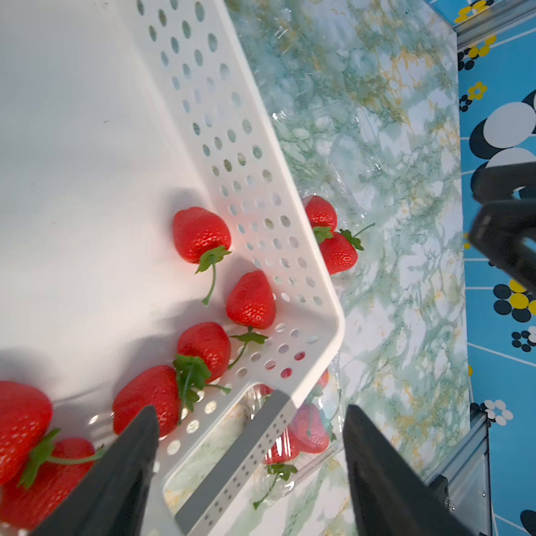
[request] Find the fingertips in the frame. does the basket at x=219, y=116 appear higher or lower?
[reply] The basket at x=219, y=116 is higher in the frame.
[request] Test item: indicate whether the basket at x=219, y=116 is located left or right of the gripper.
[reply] Left, no doubt.
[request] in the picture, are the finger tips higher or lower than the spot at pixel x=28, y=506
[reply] The finger tips are higher in the picture.
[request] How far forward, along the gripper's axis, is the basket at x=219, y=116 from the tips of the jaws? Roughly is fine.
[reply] About 145 millimetres.
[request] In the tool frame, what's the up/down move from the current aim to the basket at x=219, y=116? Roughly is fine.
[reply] A correction of 74 millimetres up.
